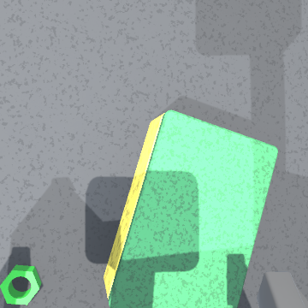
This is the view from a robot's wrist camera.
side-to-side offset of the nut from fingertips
Left by 2.2 inches

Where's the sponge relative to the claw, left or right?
Right

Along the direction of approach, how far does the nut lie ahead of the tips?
1.2 inches

